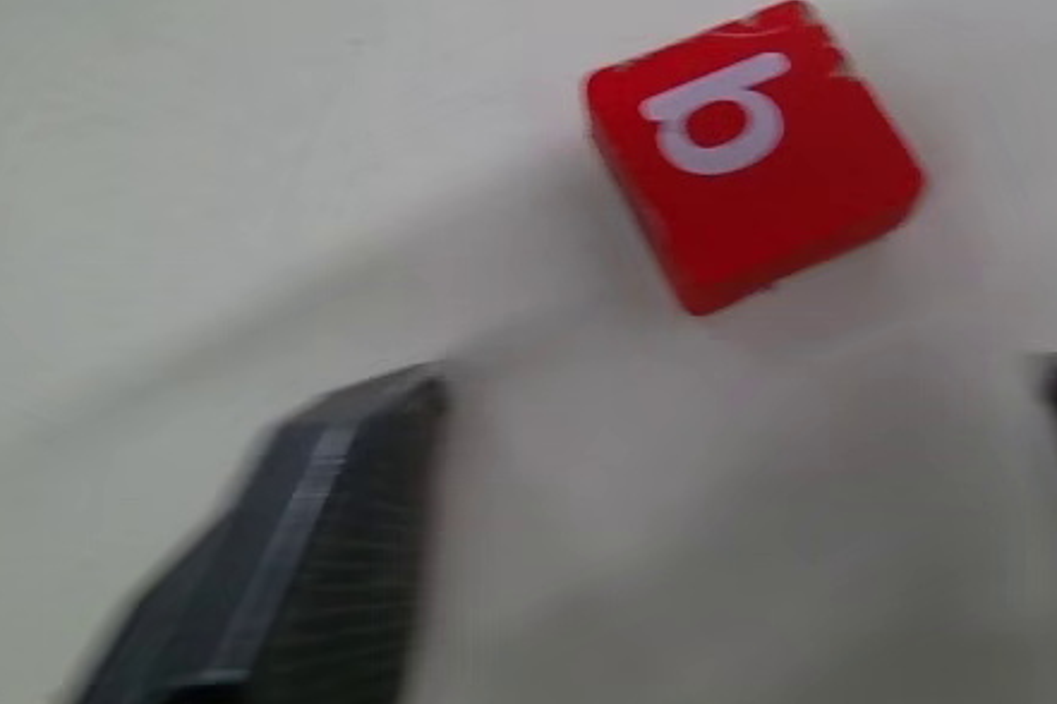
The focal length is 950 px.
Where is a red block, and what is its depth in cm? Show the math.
Location: (758, 161)
Edge pixels: (633, 205), (867, 89)
Span in pixels = sqrt((867 - 633)^2 + (205 - 89)^2) = 261 px
Actual span: about 3.0 cm
Depth = focal length * actual span / span in pixels = 950 * 3.0 / 261 = 10.9 cm
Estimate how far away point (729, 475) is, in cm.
10.1
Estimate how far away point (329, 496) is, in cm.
6.9
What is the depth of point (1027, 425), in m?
0.100
